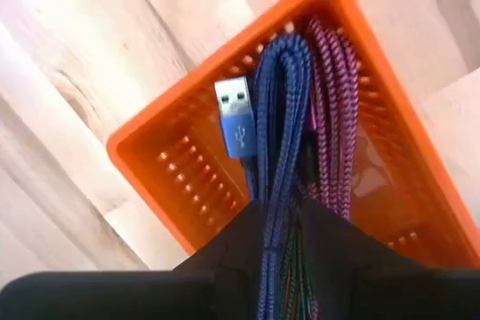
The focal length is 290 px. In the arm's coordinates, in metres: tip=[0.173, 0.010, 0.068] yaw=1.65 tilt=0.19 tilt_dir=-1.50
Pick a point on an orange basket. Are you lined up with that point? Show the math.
Orange basket: at (152, 169)
Where the gripper would land: (283, 211)
Offset right in the image ≈ -0.065 m
Offset up in the image ≈ 0.005 m
Image right, in the arm's axes = (cos(yaw), sin(yaw)) = (cos(1.65), sin(1.65)) = (-0.079, 0.997)
Image up, in the arm's axes = (-sin(yaw), cos(yaw)) = (-0.997, -0.079)
Move = offset right * image right + offset up * image up = -0.065 * (-0.079, 0.997) + 0.005 * (-0.997, -0.079) = (0.000, -0.065) m
New position = tip + move = (0.173, 0.010) + (0.000, -0.065) = (0.173, -0.055) m
Length of the move = sqrt(0.000^2 + (-0.065)^2) = 0.065 m
Lined up (within 0.02 m)? 0.065 >= 0.02, so no
